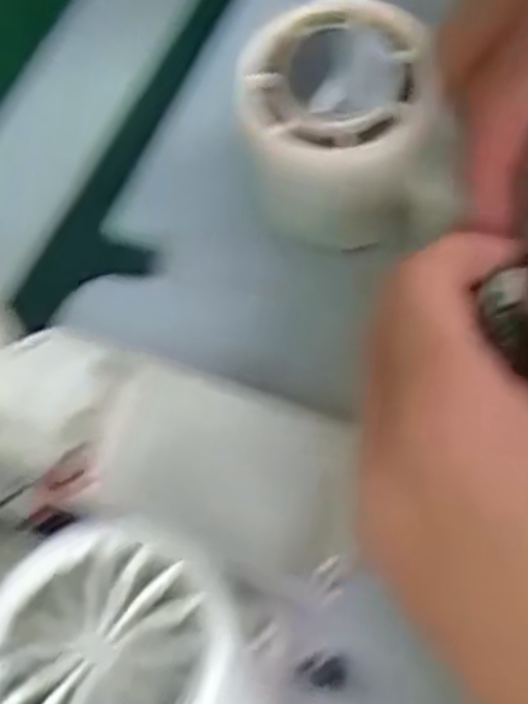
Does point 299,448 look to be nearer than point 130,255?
Yes

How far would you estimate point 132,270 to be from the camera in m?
0.30

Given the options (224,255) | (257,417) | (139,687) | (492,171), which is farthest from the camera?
(224,255)

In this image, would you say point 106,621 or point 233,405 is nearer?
point 106,621

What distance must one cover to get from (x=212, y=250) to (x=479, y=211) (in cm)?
8.5

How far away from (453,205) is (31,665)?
0.15 meters

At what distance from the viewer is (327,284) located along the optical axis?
0.29 m

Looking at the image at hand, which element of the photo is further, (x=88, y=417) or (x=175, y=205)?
(x=175, y=205)

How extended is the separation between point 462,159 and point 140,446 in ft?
0.38

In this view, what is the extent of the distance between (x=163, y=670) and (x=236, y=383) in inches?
3.64

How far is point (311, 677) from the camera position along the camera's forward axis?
0.26m

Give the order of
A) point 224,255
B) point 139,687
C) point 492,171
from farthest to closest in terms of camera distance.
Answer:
point 224,255 → point 492,171 → point 139,687

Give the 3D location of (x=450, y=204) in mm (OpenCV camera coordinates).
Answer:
(51, -40, 260)

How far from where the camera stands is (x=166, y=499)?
263 mm

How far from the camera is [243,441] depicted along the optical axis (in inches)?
10.48

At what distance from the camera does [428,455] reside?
8.09 inches

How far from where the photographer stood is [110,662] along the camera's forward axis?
196mm

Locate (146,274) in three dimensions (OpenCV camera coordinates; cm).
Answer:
(-3.7, -2.4, 30.0)

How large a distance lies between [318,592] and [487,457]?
71 mm

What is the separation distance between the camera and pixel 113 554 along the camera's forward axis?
20.9cm

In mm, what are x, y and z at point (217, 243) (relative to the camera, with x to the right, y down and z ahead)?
(-14, -34, 296)

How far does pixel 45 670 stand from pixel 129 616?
0.02 metres

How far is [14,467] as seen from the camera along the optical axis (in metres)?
0.26
